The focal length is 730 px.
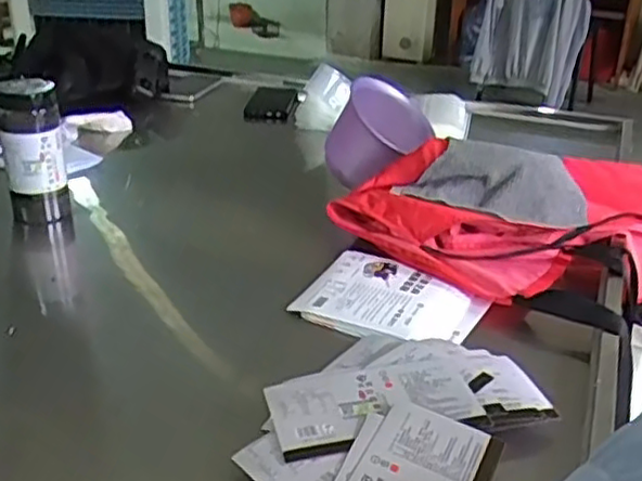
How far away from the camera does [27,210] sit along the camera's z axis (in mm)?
850

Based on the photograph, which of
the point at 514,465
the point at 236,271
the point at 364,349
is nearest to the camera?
the point at 514,465

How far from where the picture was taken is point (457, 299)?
0.708 meters

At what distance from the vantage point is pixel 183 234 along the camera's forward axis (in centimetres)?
132.2

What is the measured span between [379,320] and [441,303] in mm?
69

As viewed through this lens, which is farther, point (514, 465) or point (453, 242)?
point (453, 242)

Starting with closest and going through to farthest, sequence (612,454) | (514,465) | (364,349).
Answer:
(612,454) < (514,465) < (364,349)

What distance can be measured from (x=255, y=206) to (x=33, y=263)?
50.8cm

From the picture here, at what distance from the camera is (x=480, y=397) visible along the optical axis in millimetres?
553

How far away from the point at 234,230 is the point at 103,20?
1644mm

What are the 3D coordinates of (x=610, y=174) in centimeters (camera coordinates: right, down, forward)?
(36.9, -8.4, 91.7)

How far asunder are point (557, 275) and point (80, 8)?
236.3 centimetres

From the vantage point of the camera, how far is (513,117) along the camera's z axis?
50.88 inches

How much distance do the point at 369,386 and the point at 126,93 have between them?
2.799ft

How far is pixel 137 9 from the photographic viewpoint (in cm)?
266.2

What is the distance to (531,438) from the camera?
544 millimetres

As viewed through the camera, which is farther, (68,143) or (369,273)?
(68,143)

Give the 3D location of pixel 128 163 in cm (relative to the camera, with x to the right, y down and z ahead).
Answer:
(-31.5, -12.7, 121.4)

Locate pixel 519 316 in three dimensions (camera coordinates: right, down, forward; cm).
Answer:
(19.2, 7.4, 69.7)

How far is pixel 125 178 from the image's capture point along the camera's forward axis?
1.234 meters

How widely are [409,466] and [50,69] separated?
1.084 metres

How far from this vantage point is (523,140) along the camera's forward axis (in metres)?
1.244
